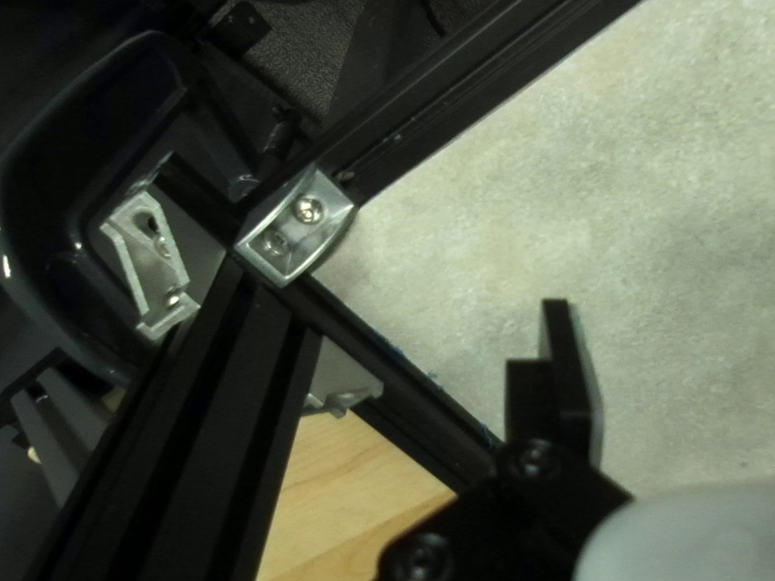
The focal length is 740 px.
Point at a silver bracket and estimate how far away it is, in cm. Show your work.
Pixel: (296, 221)
Opposite edges: (252, 265), (336, 187)
Apparent size = √((336 − 252)² + (265 − 187)²) = 115 px
Real size ≈ 3.4 cm
Distance from the camera = focal length × real size / apparent size = 740 × 3.4 / 115 = 21.9 cm
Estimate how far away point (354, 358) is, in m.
0.24
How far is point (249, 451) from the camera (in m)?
0.19
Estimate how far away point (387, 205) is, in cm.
23.1
